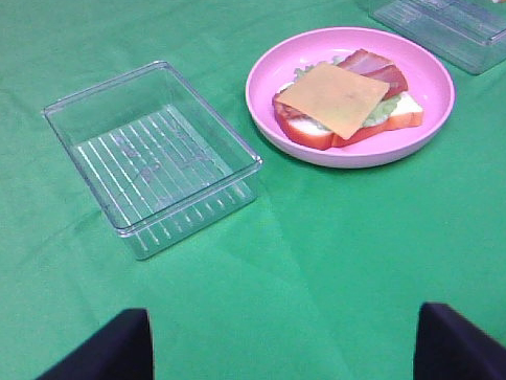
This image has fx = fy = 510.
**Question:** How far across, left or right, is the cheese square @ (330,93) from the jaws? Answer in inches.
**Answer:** 2.2 in right

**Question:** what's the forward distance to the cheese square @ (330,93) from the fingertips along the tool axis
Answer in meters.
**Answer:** roughly 0.421 m

